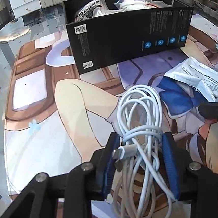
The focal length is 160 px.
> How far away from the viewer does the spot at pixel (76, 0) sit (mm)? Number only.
215
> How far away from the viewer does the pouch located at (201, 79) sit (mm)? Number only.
164
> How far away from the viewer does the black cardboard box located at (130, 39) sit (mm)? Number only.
185
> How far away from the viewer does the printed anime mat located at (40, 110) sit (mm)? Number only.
181
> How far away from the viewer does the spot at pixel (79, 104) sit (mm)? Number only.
179
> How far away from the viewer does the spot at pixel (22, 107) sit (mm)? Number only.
187
